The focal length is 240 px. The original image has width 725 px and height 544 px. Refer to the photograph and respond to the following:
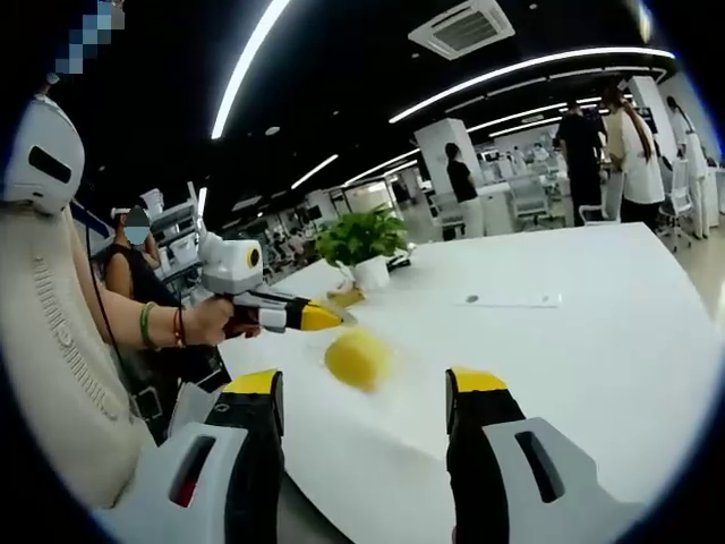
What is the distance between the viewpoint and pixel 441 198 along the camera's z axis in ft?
11.832

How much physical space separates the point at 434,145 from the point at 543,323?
612.2 centimetres

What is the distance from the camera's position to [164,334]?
0.242m

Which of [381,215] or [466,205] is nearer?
[381,215]

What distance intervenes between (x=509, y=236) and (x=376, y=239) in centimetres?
64.3

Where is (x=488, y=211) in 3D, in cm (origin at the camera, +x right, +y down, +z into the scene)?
(171.6, -78.2, 292.6)

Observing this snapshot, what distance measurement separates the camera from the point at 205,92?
5.121 ft

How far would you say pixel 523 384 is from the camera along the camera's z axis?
29.1 centimetres

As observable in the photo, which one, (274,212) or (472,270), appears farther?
(274,212)

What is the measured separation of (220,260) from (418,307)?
1.875ft

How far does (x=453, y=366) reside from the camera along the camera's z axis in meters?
0.417

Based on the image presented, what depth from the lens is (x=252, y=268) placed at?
0.282m

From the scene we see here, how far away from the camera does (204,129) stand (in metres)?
2.212

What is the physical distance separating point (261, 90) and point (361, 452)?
10.488 feet

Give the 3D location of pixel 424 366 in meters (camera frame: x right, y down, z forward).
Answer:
(0.122, 0.201, 0.448)

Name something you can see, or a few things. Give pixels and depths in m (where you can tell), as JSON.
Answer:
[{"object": "potted plant", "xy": [363, 240], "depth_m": 0.887}, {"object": "table", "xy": [589, 340]}, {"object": "blurred round yellow sample", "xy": [356, 357], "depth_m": 0.274}]

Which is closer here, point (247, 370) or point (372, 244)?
point (247, 370)

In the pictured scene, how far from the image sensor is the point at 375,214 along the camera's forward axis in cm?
92.3
